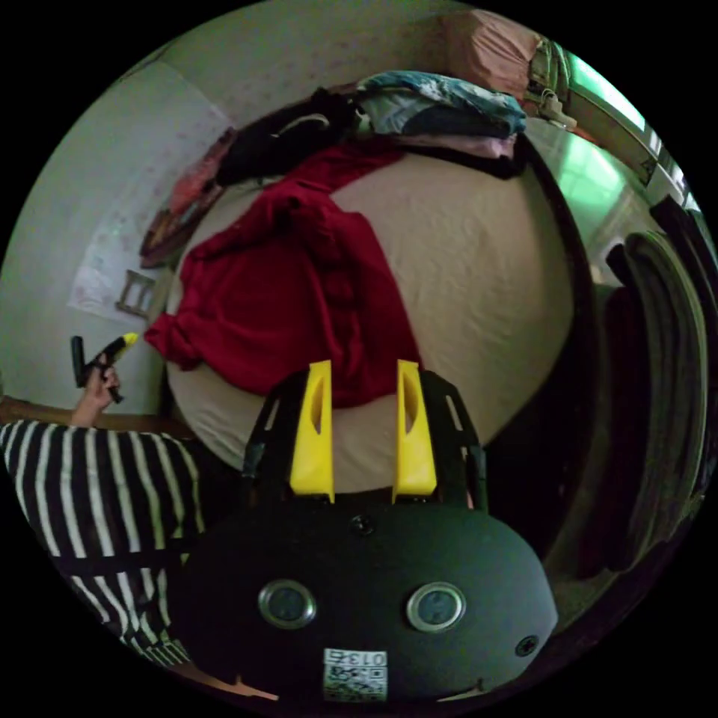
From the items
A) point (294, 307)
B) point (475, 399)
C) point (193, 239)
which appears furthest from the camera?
point (193, 239)

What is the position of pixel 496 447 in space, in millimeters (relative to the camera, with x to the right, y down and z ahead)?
(153, 95, 202)

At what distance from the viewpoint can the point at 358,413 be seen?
247 millimetres

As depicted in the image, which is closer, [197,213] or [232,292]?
[232,292]

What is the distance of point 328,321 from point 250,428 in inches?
8.27

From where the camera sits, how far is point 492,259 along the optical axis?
0.737ft

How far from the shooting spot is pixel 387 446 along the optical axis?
0.234 metres

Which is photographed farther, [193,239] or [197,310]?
[193,239]

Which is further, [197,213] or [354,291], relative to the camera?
[197,213]

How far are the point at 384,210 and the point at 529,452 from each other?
0.392 m

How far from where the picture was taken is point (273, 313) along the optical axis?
1.007 feet

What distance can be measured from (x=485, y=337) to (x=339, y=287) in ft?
0.628

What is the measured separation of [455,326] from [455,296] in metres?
0.038

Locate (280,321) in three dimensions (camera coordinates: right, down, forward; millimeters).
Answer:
(-121, -63, 300)

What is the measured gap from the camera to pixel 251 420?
302 mm

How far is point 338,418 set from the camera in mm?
252

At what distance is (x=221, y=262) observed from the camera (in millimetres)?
378

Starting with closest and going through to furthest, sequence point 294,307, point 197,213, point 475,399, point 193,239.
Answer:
point 475,399
point 294,307
point 193,239
point 197,213

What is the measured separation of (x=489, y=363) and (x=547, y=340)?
0.087 m

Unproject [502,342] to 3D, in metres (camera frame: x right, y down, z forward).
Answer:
(0.163, -0.026, 0.211)

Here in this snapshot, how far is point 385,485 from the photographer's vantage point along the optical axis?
0.226m

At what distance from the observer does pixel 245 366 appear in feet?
1.003

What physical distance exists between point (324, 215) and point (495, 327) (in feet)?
0.915
